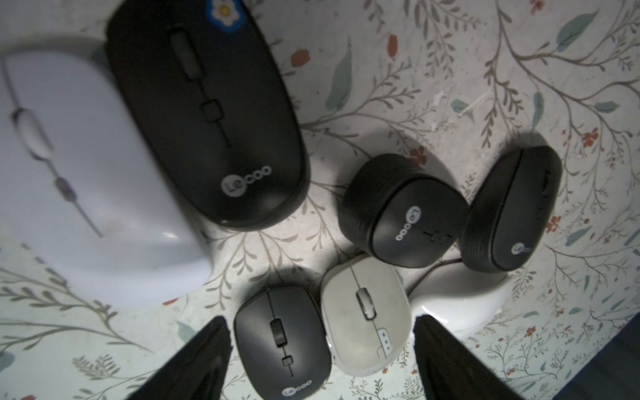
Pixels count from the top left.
Q: How far is the point at (553, 377) from the point at (379, 97)? Report lengths in inches. Leave out the unit.
A: 21.8
Q: What's the camera's distance to the point at (222, 318)? Report lengths in inches. Leave out the unit.
A: 3.7
Q: Estimate the distance between the camera and the point at (96, 14). Report lengths in inches. Leave out the unit.
A: 3.4
Q: How far is the point at (223, 305) from where the picture was taken? Report lengths in inches. Leave out the unit.
A: 5.9
Q: So is the point at (534, 371) further from the camera than 8.1 in, would you say? True or false?
A: true
